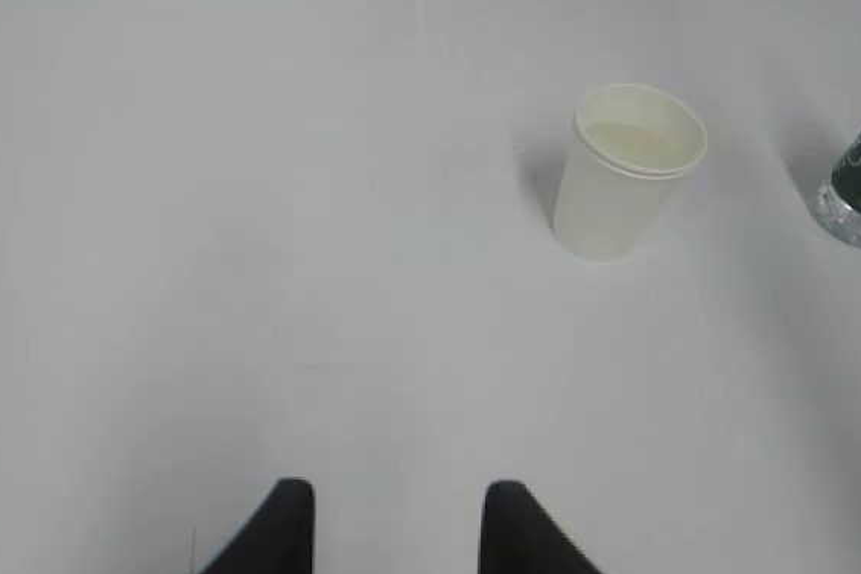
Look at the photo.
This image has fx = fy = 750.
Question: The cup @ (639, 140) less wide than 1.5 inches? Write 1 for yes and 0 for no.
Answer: 0

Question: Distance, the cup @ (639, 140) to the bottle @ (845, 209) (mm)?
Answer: 146 millimeters

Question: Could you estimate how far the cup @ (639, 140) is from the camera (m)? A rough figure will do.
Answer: 0.45 meters

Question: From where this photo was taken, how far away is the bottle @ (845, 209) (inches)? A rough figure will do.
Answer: 19 inches

